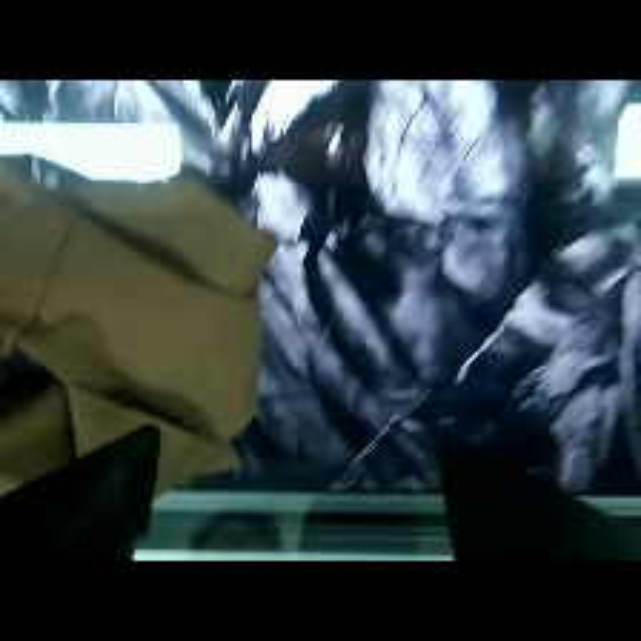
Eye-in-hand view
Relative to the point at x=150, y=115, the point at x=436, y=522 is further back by 76mm.
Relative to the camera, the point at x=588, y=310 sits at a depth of 330mm.
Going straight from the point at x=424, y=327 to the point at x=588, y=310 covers 80mm.
